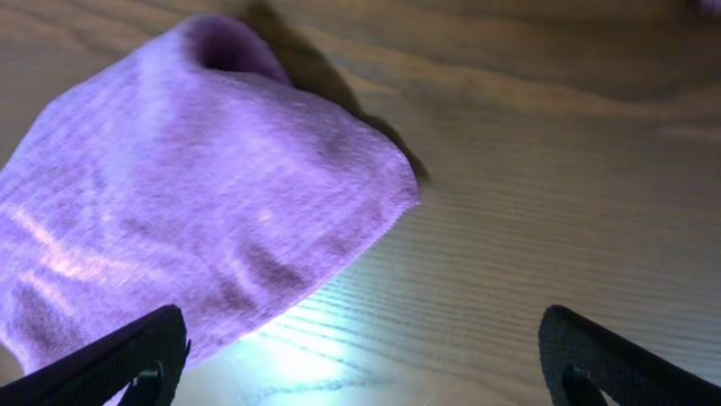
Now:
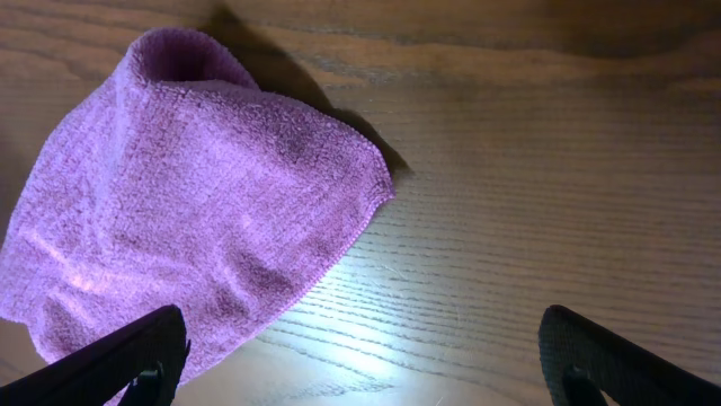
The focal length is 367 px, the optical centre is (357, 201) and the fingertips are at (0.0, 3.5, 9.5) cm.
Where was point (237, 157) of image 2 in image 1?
[271, 151]
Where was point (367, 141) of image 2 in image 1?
[397, 149]
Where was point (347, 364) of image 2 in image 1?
[347, 360]
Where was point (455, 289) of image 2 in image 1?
[459, 291]
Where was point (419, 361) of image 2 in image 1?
[418, 358]
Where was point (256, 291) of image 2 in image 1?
[267, 285]
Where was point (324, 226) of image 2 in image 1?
[343, 225]
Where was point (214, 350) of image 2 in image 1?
[214, 342]
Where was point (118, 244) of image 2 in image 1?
[127, 228]
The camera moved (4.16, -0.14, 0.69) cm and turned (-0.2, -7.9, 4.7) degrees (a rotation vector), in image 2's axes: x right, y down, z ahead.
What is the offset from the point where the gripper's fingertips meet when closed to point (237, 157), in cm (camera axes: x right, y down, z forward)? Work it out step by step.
In image 1: (271, 151)
Lens distortion: small
Without the rotation = (271, 151) rotated by (0.2, 7.9, -4.7) degrees = (319, 156)
Shift in x = 319 - 237 = 82 px
Pixels from centre = 319 - 357 = -38 px
Depth = (focal length × move right - pixels from centre × move ahead) / shift = (367 × 4.16 - (-38) × 0.69) / 82 = (1526.72 - (-26.22)) / 82 = 1552.94 / 82 = 18.9 cm
Right of the camera = (x - centre x) × depth / focal length = (237 - 357) × 18.9 / 367 = -6.2 cm
Down from the camera = (y - centre y) × depth / focal length = (157 - 201) × 18.9 / 367 = -2.3 cm
From the fingertips = (right, down, depth) - fingertips = (-6.2, -2.3, 18.9) - (0.0, 3.5, 9.5) = (-6.2, -5.8, 9.4) cm
Would closing now pinch that exact spot? no
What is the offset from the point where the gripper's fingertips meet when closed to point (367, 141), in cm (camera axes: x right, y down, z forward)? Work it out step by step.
In image 1: (397, 149)
Lens distortion: small
Without the rotation = (397, 149) rotated by (0.2, 7.9, -4.7) degrees = (445, 141)
Shift in x = 445 - 367 = 78 px
Pixels from centre = 445 - 357 = 88 px
Depth = (focal length × move right - pixels from centre × move ahead) / shift = (367 × 4.16 - 88 × 0.69) / 78 = (1526.72 - 60.72) / 78 = 1466 / 78 = 18.8 cm
Right of the camera = (x - centre x) × depth / focal length = (367 - 357) × 18.8 / 367 = 0.5 cm
Down from the camera = (y - centre y) × depth / focal length = (141 - 201) × 18.8 / 367 = -3.1 cm
From the fingertips = (right, down, depth) - fingertips = (0.5, -3.1, 18.8) - (0.0, 3.5, 9.5) = (0.5, -6.6, 9.3) cm
Would closing now pinch that exact spot? no
